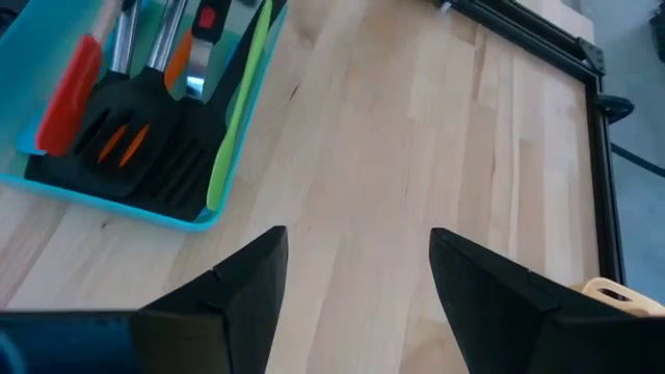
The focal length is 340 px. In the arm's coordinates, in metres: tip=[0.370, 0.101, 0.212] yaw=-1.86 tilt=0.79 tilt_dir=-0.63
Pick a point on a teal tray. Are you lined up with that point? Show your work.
Teal tray: pixel (124, 197)
Where the gripper would land, going straight down: (264, 292)
Offset right in the image: about -0.125 m
Offset up in the image: about 0.069 m
Image right, in the arm's axes = (cos(yaw), sin(yaw)) = (cos(-1.86), sin(-1.86)) = (-0.285, -0.958)
Image up, in the arm's axes = (-sin(yaw), cos(yaw)) = (0.958, -0.285)
Move = offset right * image right + offset up * image up = -0.125 * (-0.285, -0.958) + 0.069 * (0.958, -0.285) = (0.102, 0.100) m
Target = tip + move = (0.370, 0.101) + (0.102, 0.100) = (0.472, 0.201) m
Distance to move = sqrt(0.102^2 + 0.100^2) = 0.143 m
Lined up (within 0.02 m)? 0.143 >= 0.02, so no
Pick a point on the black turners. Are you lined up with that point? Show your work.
Black turners: pixel (145, 156)
Where the gripper would land, going straight down: (264, 292)
Offset right in the image: about -0.113 m
Offset up in the image: about 0.105 m
Image right, in the arm's axes = (cos(yaw), sin(yaw)) = (cos(-1.86), sin(-1.86)) = (-0.285, -0.958)
Image up, in the arm's axes = (-sin(yaw), cos(yaw)) = (0.958, -0.285)
Move = offset right * image right + offset up * image up = -0.113 * (-0.285, -0.958) + 0.105 * (0.958, -0.285) = (0.133, 0.078) m
Target = tip + move = (0.370, 0.101) + (0.133, 0.078) = (0.503, 0.179) m
Distance to move = sqrt(0.133^2 + 0.078^2) = 0.154 m
Lined up (within 0.02 m)? 0.154 >= 0.02, so no
